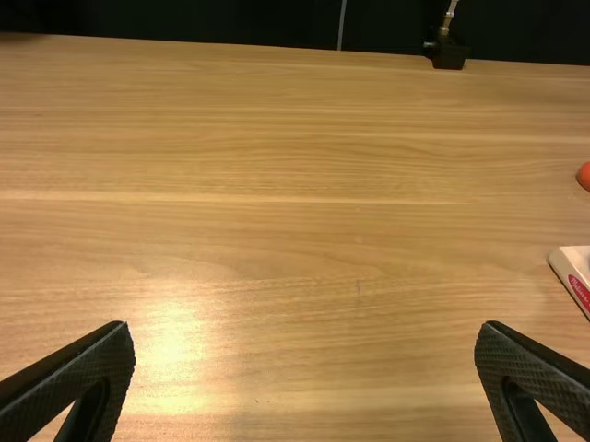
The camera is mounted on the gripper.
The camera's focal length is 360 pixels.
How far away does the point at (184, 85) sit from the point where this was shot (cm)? 44.5cm
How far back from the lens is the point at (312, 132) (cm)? 39.0cm
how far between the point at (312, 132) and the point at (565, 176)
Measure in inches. 10.5in
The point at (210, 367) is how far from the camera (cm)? 20.3cm
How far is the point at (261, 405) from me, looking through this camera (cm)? 19.1cm
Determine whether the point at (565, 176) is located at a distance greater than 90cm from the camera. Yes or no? no
